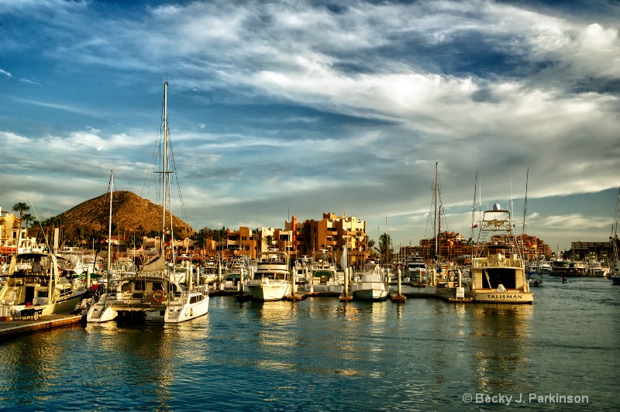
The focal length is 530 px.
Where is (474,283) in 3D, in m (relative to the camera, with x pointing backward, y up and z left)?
(-55.28, -8.13, -17.19)

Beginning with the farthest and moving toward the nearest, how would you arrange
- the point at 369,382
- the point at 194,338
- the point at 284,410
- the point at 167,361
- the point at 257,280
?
the point at 257,280
the point at 194,338
the point at 167,361
the point at 369,382
the point at 284,410

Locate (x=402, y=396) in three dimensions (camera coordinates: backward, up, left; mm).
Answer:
(-20391, -7355, -3566)

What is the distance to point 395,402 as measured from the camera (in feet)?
64.5

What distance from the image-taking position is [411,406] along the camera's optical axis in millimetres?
19094

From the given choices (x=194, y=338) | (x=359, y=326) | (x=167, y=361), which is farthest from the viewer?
(x=359, y=326)

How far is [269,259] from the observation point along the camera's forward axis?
66.5 metres

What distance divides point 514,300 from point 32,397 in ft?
149

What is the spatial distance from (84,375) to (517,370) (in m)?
19.6

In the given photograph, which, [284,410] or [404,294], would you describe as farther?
[404,294]

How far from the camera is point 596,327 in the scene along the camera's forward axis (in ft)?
130

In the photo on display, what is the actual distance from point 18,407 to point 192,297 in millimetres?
22255

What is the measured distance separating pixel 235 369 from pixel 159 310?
48.2ft

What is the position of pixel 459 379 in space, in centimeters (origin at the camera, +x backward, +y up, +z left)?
(-2303, -753, -649)

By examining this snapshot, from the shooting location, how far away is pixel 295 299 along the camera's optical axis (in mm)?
59562

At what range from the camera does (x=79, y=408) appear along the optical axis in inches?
744

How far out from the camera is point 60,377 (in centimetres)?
2295

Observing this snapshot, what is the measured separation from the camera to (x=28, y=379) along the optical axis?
74.1ft

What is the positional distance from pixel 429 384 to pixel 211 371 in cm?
981

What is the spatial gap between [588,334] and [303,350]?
2016 cm

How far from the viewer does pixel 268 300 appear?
189 ft

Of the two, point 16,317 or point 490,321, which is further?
point 490,321

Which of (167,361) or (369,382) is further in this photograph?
(167,361)
